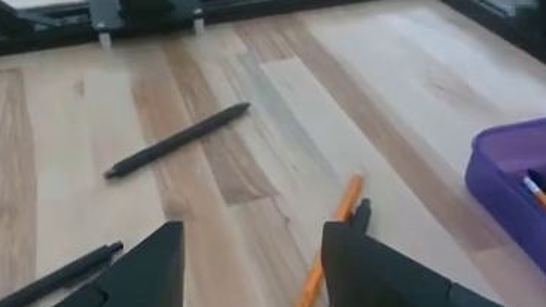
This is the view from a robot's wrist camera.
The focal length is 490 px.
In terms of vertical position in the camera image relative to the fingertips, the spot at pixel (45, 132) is further up.
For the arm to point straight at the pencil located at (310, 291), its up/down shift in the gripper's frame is 11.5 cm down.
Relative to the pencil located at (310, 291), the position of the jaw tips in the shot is higher.
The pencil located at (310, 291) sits 18.6 cm from the gripper's fingertips.
